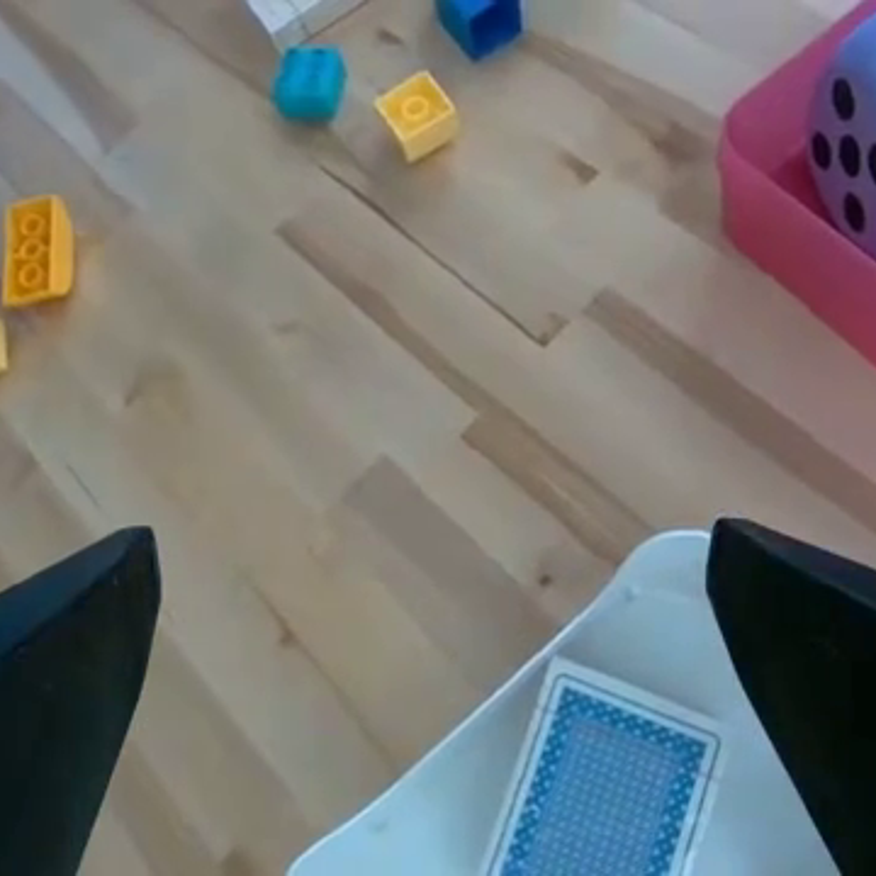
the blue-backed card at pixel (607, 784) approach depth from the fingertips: 119 mm
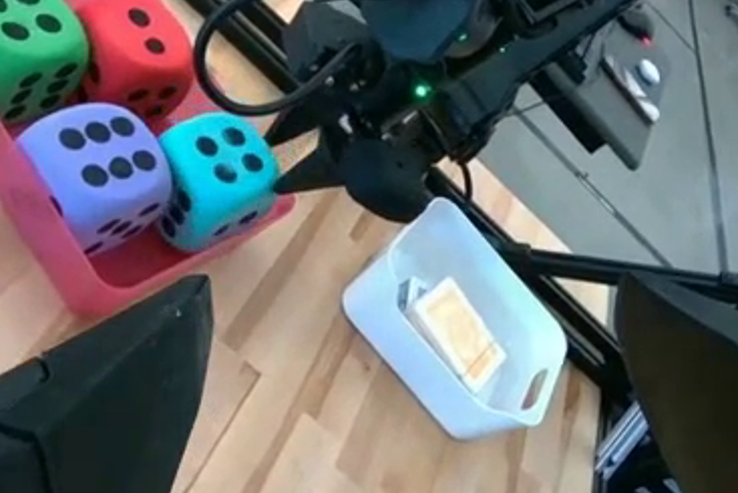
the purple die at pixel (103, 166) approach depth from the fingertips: 302 mm
